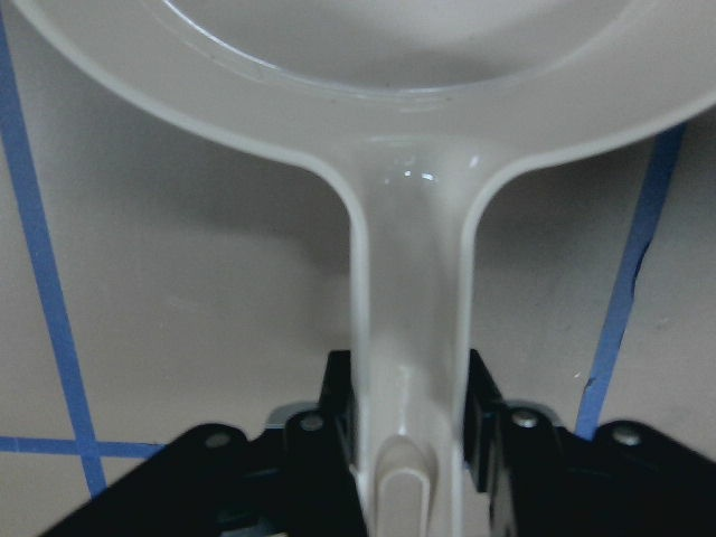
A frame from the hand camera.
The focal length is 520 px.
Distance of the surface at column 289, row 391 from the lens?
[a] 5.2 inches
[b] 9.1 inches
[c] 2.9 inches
[b]
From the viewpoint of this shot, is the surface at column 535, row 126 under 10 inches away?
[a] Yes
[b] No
[a]
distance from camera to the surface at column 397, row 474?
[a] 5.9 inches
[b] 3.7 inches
[a]
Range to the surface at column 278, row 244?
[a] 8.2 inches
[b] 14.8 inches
[a]
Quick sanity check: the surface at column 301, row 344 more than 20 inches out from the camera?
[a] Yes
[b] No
[b]
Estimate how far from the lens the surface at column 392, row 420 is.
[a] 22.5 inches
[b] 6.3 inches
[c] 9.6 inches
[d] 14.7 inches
[b]
